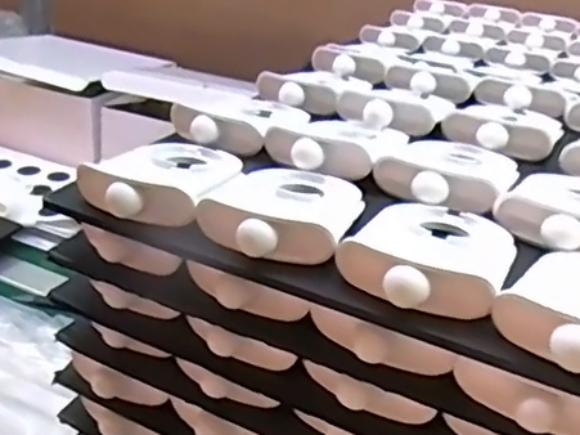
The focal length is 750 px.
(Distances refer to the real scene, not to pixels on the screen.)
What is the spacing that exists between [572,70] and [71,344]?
0.506 m

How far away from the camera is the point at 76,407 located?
1.317 ft

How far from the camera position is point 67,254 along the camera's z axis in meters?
0.348

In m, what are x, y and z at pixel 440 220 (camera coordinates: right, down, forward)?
(0.063, 0.002, 0.328)

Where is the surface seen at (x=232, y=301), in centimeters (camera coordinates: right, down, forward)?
(-2.5, 3.5, 30.9)

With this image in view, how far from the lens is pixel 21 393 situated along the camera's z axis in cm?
61.6

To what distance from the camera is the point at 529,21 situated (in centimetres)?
86.2

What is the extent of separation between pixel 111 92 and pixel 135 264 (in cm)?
63.1

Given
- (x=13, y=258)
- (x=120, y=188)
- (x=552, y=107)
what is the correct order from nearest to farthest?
(x=120, y=188) < (x=552, y=107) < (x=13, y=258)

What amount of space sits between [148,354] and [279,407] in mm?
71

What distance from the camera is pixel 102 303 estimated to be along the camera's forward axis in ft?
1.141

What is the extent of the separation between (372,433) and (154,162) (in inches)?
6.38

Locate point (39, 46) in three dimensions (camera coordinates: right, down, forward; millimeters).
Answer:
(-374, -253, 1088)

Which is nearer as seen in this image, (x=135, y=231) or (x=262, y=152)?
(x=135, y=231)

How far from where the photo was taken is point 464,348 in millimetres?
269

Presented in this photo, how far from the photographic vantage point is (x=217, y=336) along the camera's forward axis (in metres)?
0.322

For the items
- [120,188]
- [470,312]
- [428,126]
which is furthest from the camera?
[428,126]

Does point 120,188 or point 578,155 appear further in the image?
point 578,155

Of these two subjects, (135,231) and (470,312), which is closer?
(470,312)

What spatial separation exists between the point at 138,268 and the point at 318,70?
27.1cm

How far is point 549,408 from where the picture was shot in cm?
25.6

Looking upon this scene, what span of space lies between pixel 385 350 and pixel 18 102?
81.4 centimetres

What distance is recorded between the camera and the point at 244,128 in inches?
15.52
